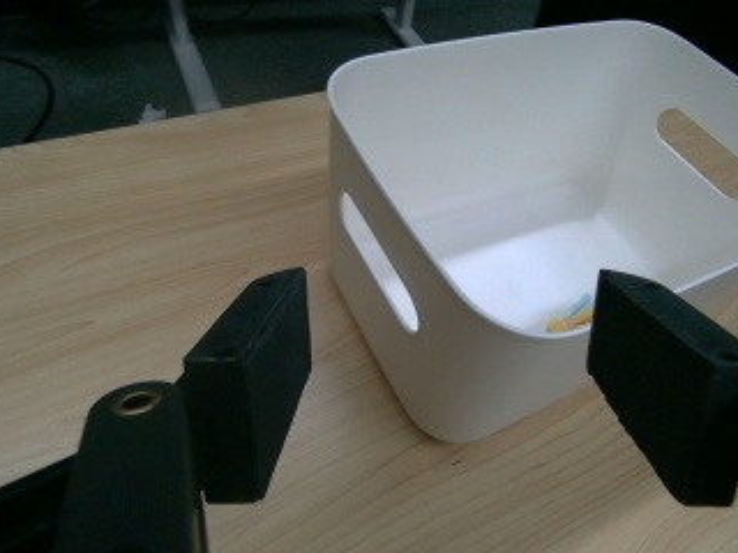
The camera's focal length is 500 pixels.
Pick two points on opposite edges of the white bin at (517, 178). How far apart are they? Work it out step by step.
Real span ≈ 28.3 cm
Edges: (344, 293), (731, 72)
Apparent span = √((731 − 344)² + (293 − 72)²) = 446 px
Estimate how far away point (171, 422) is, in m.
0.06
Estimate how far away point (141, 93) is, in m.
1.37
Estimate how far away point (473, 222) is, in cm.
40.1
